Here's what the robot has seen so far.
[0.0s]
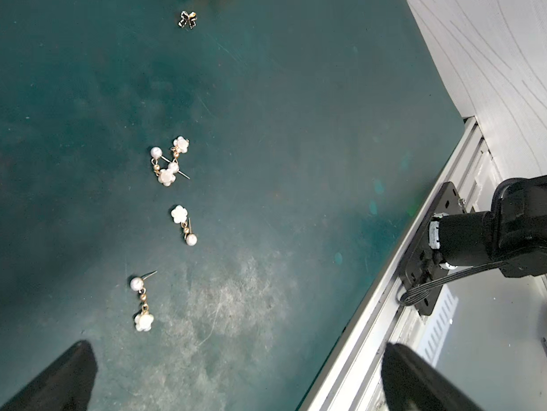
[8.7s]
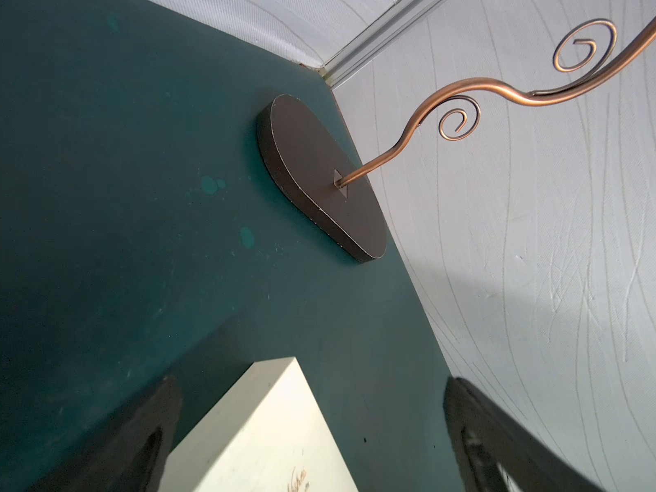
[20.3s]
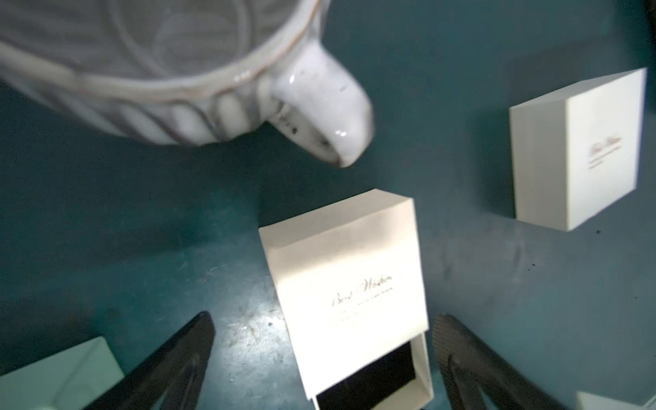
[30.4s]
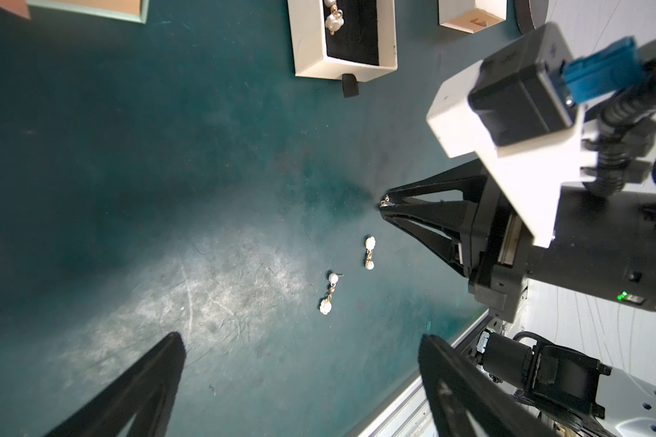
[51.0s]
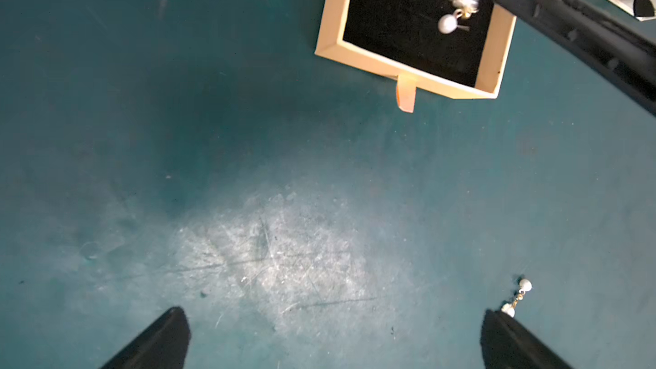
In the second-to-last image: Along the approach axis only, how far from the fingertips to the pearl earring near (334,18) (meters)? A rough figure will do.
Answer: 0.13
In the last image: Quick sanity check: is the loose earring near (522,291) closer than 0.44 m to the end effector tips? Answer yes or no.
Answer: yes
